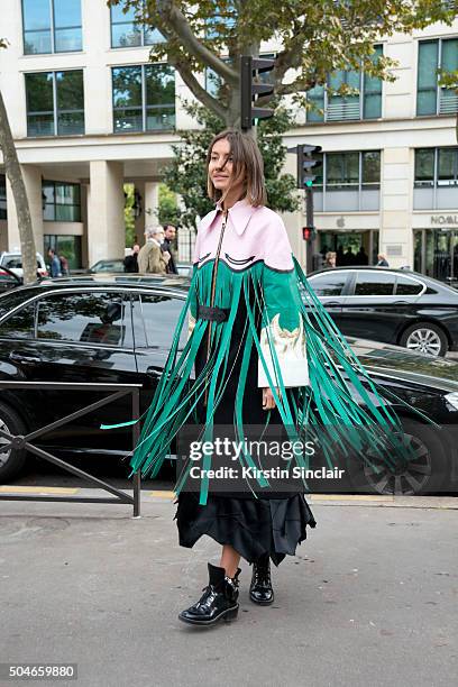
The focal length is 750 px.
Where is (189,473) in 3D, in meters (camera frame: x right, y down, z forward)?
(-0.17, 0.54, 3.12)

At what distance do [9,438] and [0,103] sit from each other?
36.6ft

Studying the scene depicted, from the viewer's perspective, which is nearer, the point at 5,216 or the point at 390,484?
the point at 390,484

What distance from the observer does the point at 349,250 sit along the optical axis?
29484 mm

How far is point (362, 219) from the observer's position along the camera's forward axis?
28.7 meters

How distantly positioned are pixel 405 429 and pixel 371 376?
40cm

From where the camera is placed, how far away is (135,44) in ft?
95.9

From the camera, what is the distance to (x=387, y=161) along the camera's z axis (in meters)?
27.7

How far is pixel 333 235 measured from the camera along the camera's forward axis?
1159 inches

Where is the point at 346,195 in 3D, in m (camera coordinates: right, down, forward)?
(4.47, -5.62, 28.67)

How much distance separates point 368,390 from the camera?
4383 millimetres

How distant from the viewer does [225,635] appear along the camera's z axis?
9.92ft

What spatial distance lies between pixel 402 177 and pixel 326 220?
322 cm

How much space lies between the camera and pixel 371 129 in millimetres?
27734

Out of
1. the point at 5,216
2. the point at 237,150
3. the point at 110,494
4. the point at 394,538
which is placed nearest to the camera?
the point at 237,150

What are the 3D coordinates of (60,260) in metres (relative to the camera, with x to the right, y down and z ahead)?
(-7.20, -3.52, 32.09)

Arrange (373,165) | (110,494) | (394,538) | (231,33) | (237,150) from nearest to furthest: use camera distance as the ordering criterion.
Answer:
(237,150)
(394,538)
(110,494)
(231,33)
(373,165)

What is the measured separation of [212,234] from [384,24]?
13495 millimetres

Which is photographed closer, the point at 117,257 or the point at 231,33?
the point at 231,33

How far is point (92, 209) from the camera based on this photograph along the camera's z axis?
31547 mm

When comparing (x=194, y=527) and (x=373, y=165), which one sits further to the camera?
(x=373, y=165)

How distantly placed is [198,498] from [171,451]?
2.40 feet

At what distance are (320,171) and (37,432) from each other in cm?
2589
